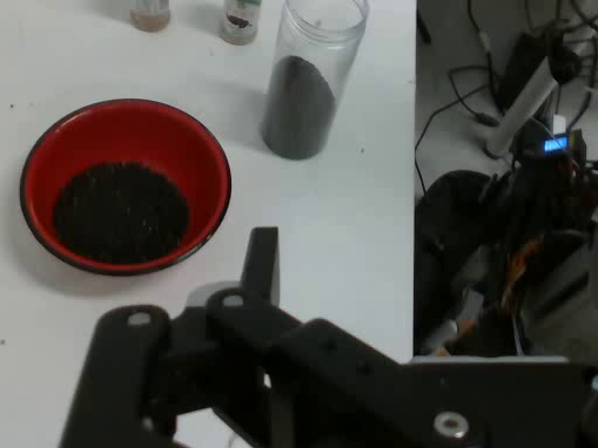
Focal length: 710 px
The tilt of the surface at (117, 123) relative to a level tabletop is 67°.
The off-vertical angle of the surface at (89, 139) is 24°.
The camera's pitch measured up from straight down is 27°.
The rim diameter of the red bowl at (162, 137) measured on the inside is 144mm.
